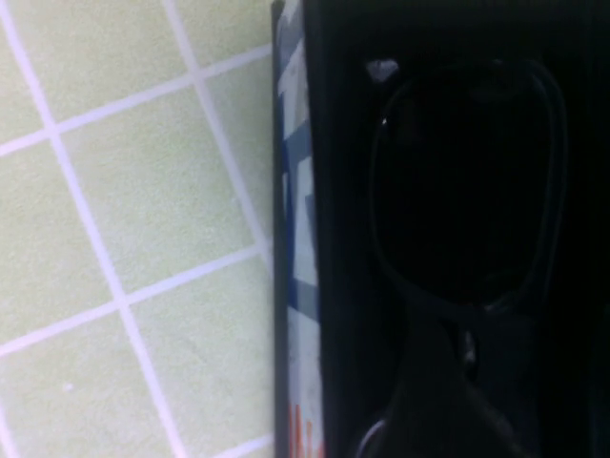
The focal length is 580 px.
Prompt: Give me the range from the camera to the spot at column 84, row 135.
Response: About 16.0 cm

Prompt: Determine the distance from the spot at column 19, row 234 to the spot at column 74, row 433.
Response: About 5.6 cm

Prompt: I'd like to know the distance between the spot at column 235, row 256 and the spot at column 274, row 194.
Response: About 2.0 cm

